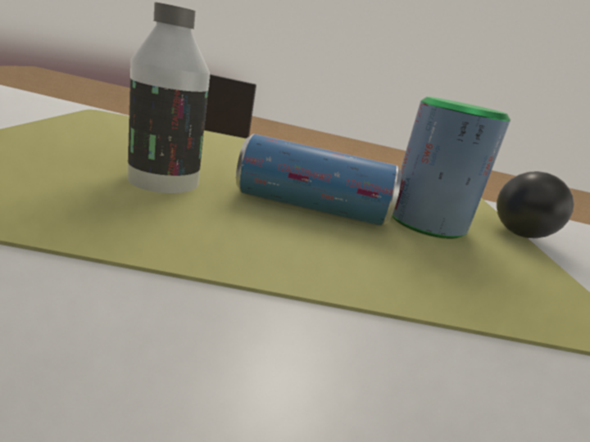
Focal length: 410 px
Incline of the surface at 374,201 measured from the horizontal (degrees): 90
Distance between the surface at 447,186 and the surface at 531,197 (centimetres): 9
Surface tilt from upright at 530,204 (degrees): 12
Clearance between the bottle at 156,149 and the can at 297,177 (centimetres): 3
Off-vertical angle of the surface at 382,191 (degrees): 21
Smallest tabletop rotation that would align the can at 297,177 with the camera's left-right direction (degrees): 10
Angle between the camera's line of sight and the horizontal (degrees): 22
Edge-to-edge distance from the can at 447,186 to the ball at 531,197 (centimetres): 3
